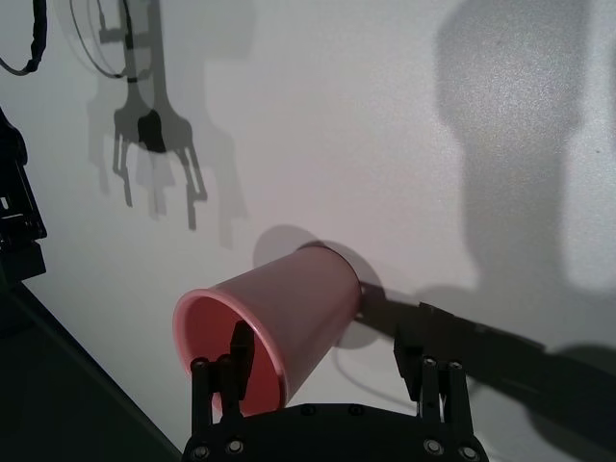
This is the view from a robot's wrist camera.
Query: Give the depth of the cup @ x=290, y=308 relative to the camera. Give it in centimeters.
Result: 16.1
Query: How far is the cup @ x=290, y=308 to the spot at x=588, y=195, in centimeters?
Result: 12.4
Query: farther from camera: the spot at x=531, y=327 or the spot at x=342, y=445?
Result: spot at x=531, y=327
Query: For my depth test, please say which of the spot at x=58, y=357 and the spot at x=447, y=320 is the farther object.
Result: spot at x=58, y=357
